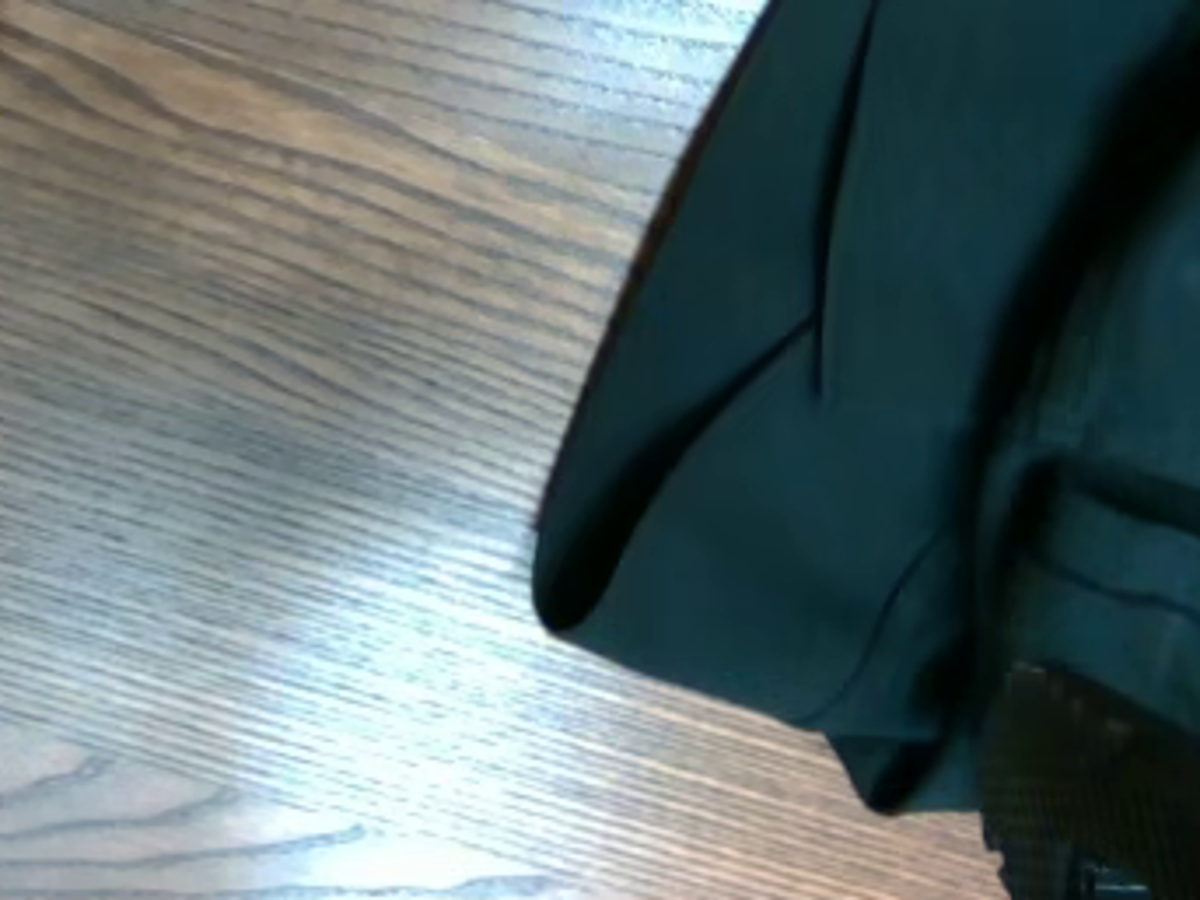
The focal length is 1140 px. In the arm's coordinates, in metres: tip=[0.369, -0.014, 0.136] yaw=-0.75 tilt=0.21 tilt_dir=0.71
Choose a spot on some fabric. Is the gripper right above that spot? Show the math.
Fabric: at (1075, 386)
Where the gripper would land: (436, 287)
Gap right in the image ≈ 0.133 m
Gap up in the image ≈ -0.018 m
Image right, in the arm's axes = (cos(yaw), sin(yaw)) = (cos(-0.75), sin(-0.75)) = (0.732, -0.682)
Image up, in the arm's axes = (-sin(yaw), cos(yaw)) = (0.682, 0.732)
Move = gap right * image right + gap up * image up = 0.133 * (0.732, -0.682) + (-0.018) * (0.682, 0.732) = (0.085, -0.104) m
Target = tip + move = (0.369, -0.014) + (0.085, -0.104) = (0.454, -0.118) m
Distance to move = sqrt(0.085^2 + (-0.104)^2) = 0.134 m
Lined up (within 0.02 m)? 0.134 >= 0.02, so no
